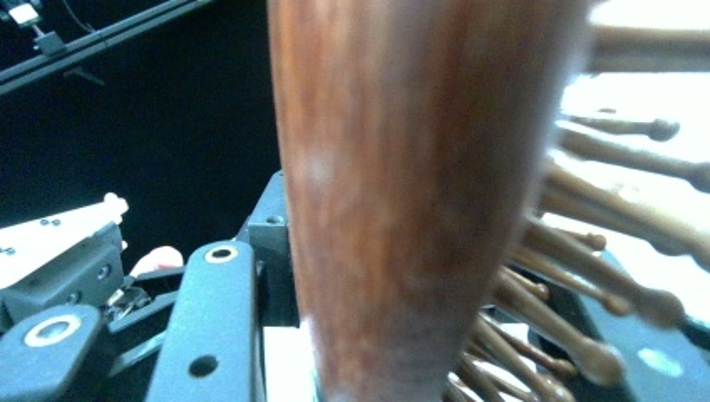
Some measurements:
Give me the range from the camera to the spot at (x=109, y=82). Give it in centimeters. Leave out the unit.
95.1
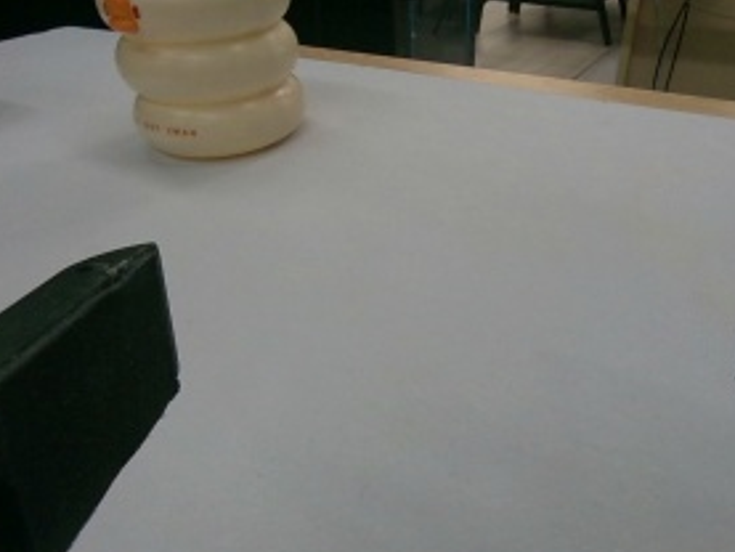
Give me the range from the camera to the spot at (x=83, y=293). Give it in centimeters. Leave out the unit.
7.6
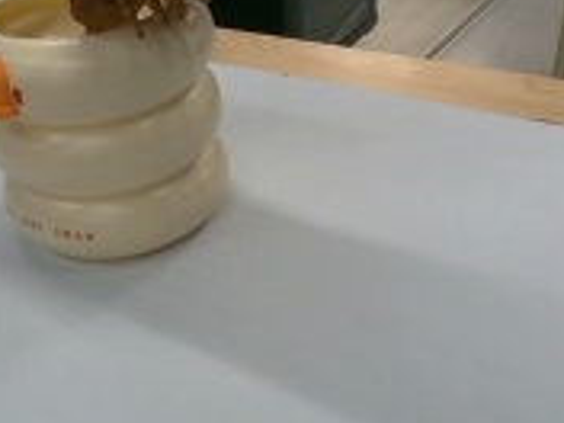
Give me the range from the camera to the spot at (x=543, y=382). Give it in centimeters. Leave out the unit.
23.4
